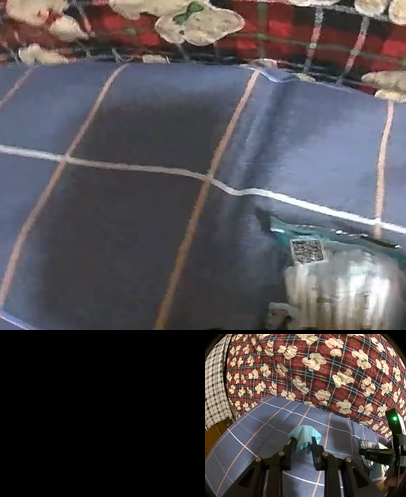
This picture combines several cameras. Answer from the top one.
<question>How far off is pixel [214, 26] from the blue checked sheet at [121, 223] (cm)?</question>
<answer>The distance is about 12.3 cm.</answer>
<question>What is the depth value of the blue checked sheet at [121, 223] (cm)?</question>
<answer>The camera is 16.4 cm from the blue checked sheet at [121, 223].</answer>
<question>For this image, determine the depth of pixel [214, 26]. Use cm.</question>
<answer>19.4 cm from the camera.</answer>
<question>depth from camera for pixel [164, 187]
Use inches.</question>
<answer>It's about 6.8 in away.</answer>
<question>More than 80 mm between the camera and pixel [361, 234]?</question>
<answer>Yes.</answer>
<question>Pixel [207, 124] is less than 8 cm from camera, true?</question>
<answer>No.</answer>
